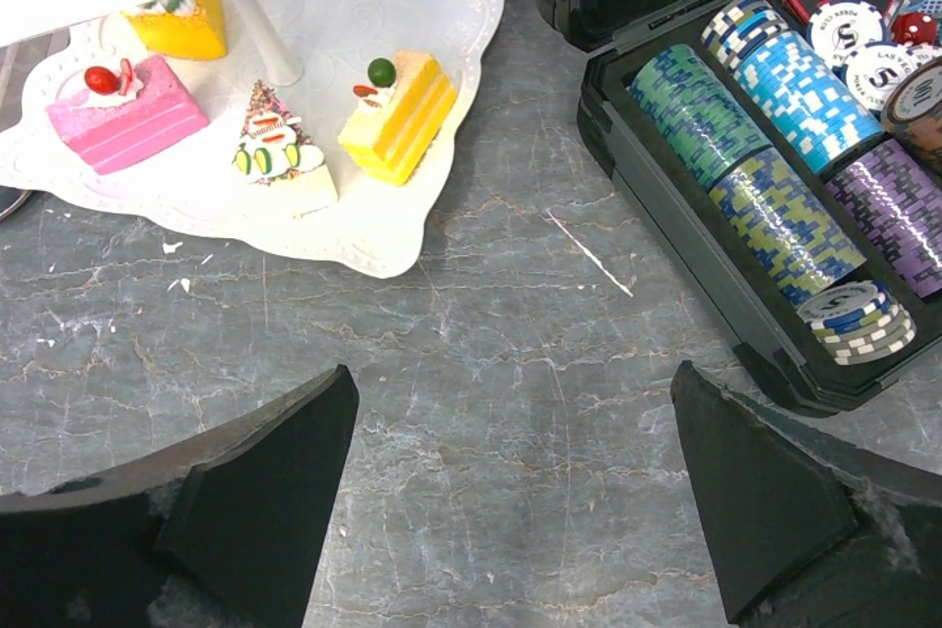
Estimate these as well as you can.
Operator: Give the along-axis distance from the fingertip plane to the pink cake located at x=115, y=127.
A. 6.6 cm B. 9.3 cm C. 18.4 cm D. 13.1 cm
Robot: C
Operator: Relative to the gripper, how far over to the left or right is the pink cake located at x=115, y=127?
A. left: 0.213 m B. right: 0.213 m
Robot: A
